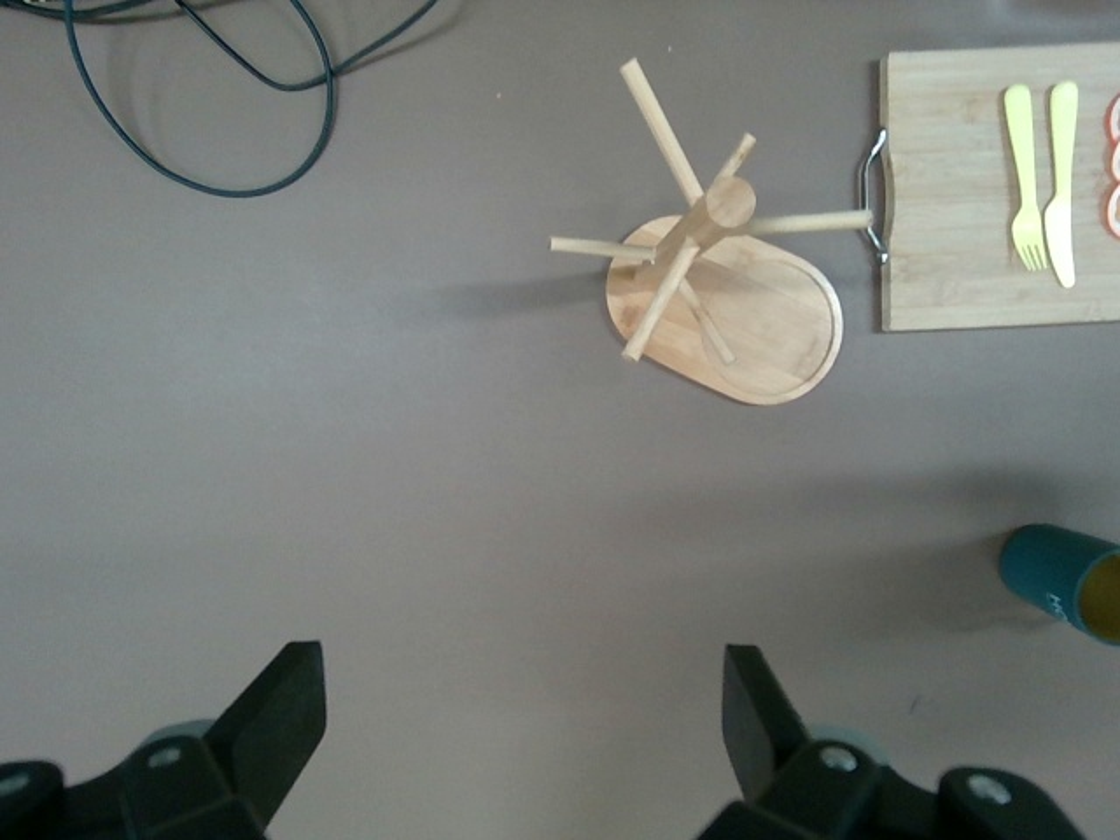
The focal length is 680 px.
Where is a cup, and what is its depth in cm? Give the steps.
Location: (1061, 581)
Edges: (1053, 615), (1081, 534)
Span in pixels = √((1081 − 1053)² + (615 − 534)²) = 86 px
Real span ≈ 7.3 cm
Depth = focal length × real span / span in pixels = 680 × 7.3 / 86 = 57.7 cm
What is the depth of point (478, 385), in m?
0.62
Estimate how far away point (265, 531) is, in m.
0.62
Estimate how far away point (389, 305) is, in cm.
60.7
